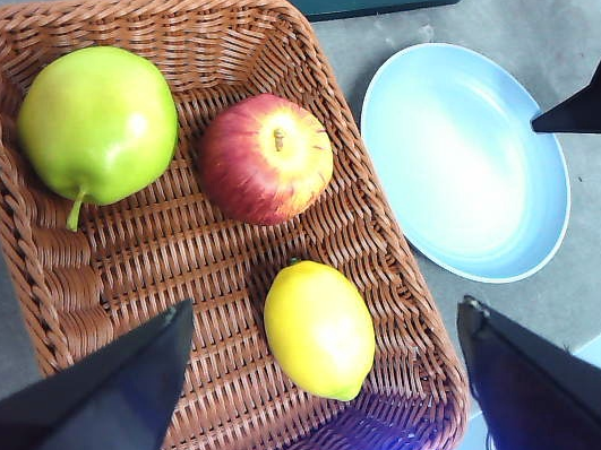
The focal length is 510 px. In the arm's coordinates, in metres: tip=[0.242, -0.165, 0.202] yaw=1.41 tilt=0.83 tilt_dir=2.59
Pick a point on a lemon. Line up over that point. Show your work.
Lemon: at (317, 329)
Going straight down, the gripper lands at: (201, 374)
Error right in the image ≈ 0.048 m
Error up in the image ≈ 0.019 m
Image right, in the arm's axes = (cos(yaw), sin(yaw)) = (cos(1.41), sin(1.41)) = (0.160, 0.987)
Image up, in the arm's axes = (-sin(yaw), cos(yaw)) = (-0.987, 0.160)
Move = error right × image right + error up × image up = 0.048 × (0.160, 0.987) + 0.019 × (-0.987, 0.160) = (-0.011, 0.050) m
Target = tip + move = (0.242, -0.165) + (-0.011, 0.050) = (0.231, -0.115) m
Distance to move = √((-0.011)² + 0.050²) = 0.051 m
Lined up to begin with (within 0.02 m)? 0.051 ≥ 0.02, so no
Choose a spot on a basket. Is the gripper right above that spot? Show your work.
Basket: at (200, 233)
Going straight down, the gripper lands at: (201, 374)
Error right in the image ≈ -0.010 m
Error up in the image ≈ 0.080 m
Image right, in the arm's axes = (cos(yaw), sin(yaw)) = (cos(1.41), sin(1.41)) = (0.160, 0.987)
Image up, in the arm's axes = (-sin(yaw), cos(yaw)) = (-0.987, 0.160)
Move = error right × image right + error up × image up = -0.010 × (0.160, 0.987) + 0.080 × (-0.987, 0.160) = (-0.081, 0.003) m
Target = tip + move = (0.242, -0.165) + (-0.081, 0.003) = (0.161, -0.162) m
Distance to move = √((-0.081)² + 0.003²) = 0.081 m
Lined up (within 0.02 m)? 0.081 ≥ 0.02, so no
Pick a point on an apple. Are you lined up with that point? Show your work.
Apple: at (265, 159)
Going straight down, the gripper lands at: (201, 374)
Error right in the image ≈ 0.009 m
Error up in the image ≈ 0.101 m
Image right, in the arm's axes = (cos(yaw), sin(yaw)) = (cos(1.41), sin(1.41)) = (0.160, 0.987)
Image up, in the arm's axes = (-sin(yaw), cos(yaw)) = (-0.987, 0.160)
Move = error right × image right + error up × image up = 0.009 × (0.160, 0.987) + 0.101 × (-0.987, 0.160) = (-0.098, 0.025) m
Target = tip + move = (0.242, -0.165) + (-0.098, 0.025) = (0.144, -0.140) m
Distance to move = √((-0.098)² + 0.025²) = 0.101 m
Lined up (within 0.02 m)? 0.101 ≥ 0.02, so no
